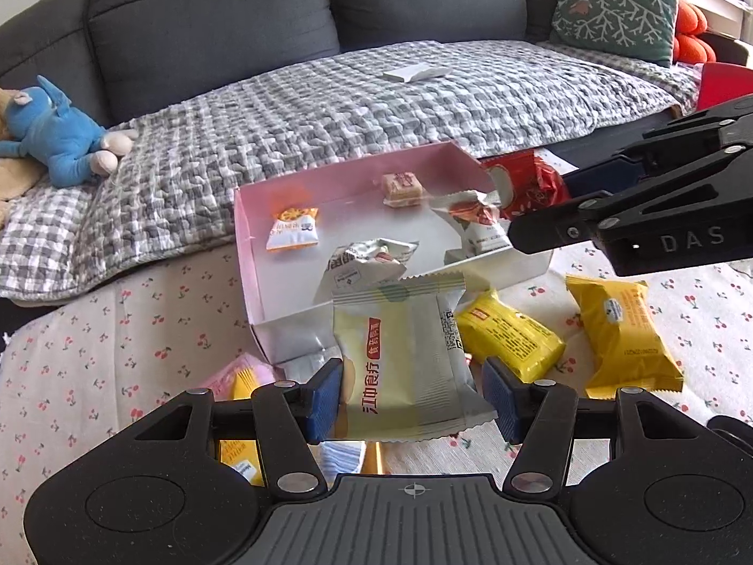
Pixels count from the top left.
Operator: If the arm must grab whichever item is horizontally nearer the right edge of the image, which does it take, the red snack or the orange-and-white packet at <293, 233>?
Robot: the red snack
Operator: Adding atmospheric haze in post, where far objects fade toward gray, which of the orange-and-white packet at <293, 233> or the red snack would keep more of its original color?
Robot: the red snack
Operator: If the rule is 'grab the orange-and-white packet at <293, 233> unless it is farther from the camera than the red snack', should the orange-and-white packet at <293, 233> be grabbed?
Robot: no
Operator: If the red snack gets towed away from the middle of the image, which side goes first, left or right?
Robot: right
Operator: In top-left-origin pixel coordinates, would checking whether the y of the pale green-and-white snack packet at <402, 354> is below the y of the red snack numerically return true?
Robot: no
